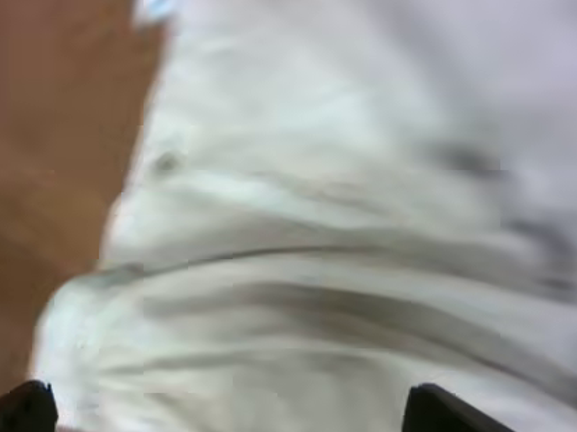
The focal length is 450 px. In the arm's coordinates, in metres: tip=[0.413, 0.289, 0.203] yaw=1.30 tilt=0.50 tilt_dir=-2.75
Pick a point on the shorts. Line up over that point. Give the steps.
Shorts: pixel (344, 272)
Where the gripper would land: (333, 283)
Error right in the image ≈ 0.007 m
Error up in the image ≈ 0.007 m
Image right, in the arm's axes = (cos(yaw), sin(yaw)) = (cos(1.30), sin(1.30)) = (0.267, 0.964)
Image up, in the arm's axes = (-sin(yaw), cos(yaw)) = (-0.964, 0.267)
Move = error right × image right + error up × image up = 0.007 × (0.267, 0.964) + 0.007 × (-0.964, 0.267) = (-0.005, 0.009) m
Goal = tip + move = (0.413, 0.289) + (-0.005, 0.009) = (0.408, 0.298) m
Distance to move = √((-0.005)² + 0.009²) = 0.010 m
Lined up before the move (within 0.02 m)? 0.010 < 0.02, so yes
